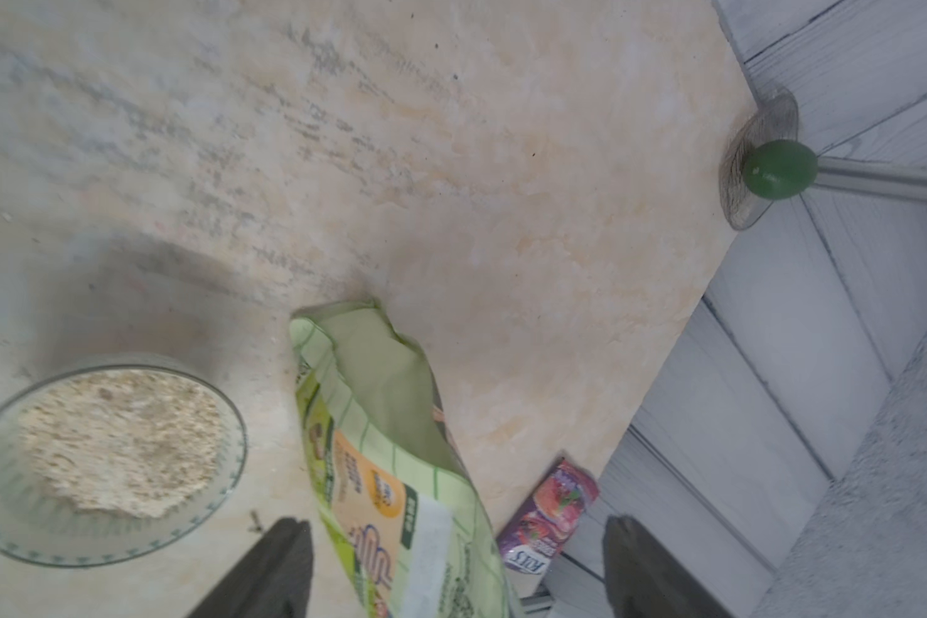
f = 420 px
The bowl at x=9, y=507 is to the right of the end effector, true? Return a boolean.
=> False
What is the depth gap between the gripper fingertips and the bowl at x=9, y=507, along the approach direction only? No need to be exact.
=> 8 cm.
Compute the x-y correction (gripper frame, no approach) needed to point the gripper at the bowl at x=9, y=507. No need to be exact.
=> Left by 21 cm / down by 9 cm.
